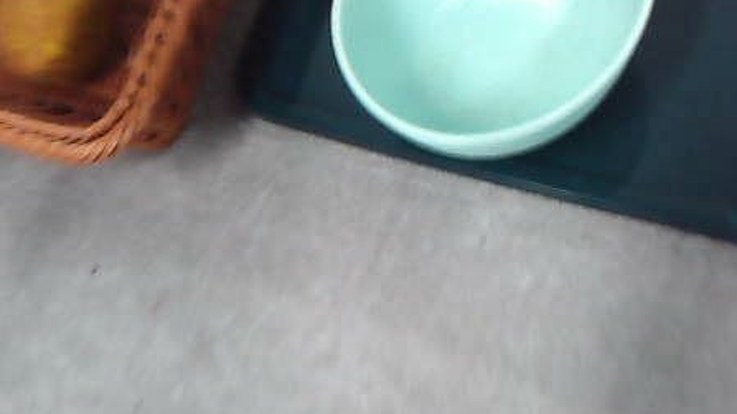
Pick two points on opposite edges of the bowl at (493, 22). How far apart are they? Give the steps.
True size ≈ 11.3 cm
Opposite edges: (332, 33), (642, 33)
Size in pixels = 642 − 332 = 310 px
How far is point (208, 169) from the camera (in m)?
0.370
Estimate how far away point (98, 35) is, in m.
0.364
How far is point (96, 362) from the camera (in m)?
0.366
